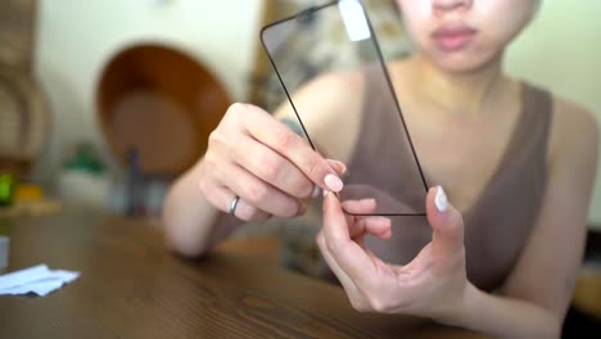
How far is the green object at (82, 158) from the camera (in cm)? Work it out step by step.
Edge pixels: (63, 165), (105, 165)
Physical size ≈ 11.2 cm
Apparent size = 105 − 63 = 42 px
Focal length ≈ 440 px
Distance = focal length × physical size / apparent size = 440 × 11.2 / 42 = 117.3 cm
